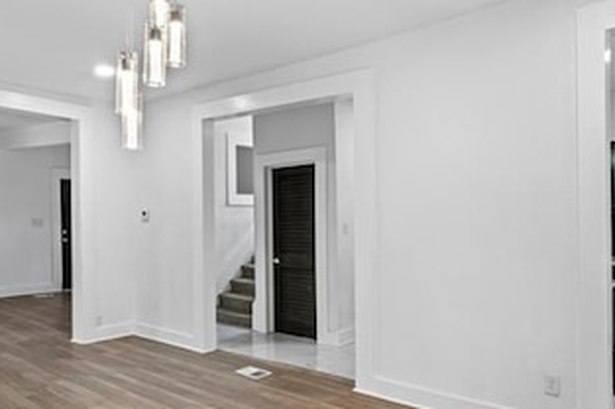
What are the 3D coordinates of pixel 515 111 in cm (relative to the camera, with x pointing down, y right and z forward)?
(-57, 130, 319)

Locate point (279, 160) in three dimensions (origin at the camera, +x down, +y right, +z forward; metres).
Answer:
(-0.51, -0.34, 5.90)

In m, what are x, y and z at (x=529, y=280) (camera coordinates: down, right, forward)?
(0.47, 1.36, 3.09)

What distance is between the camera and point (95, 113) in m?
5.66

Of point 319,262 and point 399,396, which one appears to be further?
point 319,262

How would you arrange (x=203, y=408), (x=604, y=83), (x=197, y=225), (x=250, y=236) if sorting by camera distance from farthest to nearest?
(x=250, y=236)
(x=197, y=225)
(x=203, y=408)
(x=604, y=83)

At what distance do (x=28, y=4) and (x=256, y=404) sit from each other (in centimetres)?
312

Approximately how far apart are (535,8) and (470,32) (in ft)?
1.33

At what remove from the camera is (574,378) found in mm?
2903

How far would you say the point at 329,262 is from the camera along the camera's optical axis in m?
5.51

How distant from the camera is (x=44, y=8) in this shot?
129 inches

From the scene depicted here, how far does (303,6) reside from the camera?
3.31m

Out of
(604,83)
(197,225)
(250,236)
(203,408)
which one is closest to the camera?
(604,83)

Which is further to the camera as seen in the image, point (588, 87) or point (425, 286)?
point (425, 286)

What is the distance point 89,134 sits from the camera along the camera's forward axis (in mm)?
5608

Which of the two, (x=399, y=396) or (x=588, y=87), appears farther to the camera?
(x=399, y=396)

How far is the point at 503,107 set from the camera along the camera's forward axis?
10.6ft

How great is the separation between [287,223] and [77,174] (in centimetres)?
245

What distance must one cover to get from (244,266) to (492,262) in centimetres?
455

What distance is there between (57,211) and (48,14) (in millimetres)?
6879

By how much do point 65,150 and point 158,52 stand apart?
8.18 metres

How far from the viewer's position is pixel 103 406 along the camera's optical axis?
3.49 metres

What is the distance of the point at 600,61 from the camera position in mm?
2891
